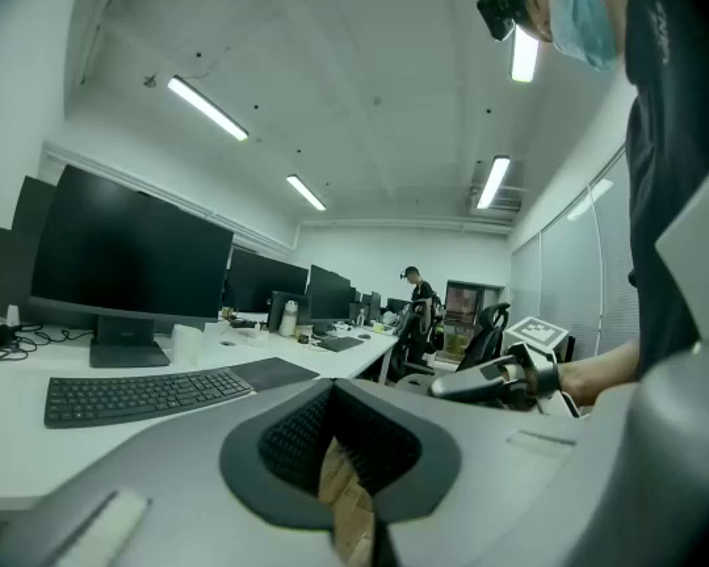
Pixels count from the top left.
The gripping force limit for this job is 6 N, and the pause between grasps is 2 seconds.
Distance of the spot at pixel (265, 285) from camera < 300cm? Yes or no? Yes.
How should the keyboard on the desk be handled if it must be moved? It should be lifted gently by its edges, without pressing the keys.
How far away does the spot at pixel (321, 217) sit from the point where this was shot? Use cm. 512cm.
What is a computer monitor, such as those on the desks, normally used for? It is normally used to display visual output from a computer.
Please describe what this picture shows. The picture shows a white-walled office with a row of desks bearing black monitors and a keyboard, a person in a face mask close by on the right, another person standing farther back, and part of a grey gripper in the foreground.
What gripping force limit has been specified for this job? The limit is 6 N.
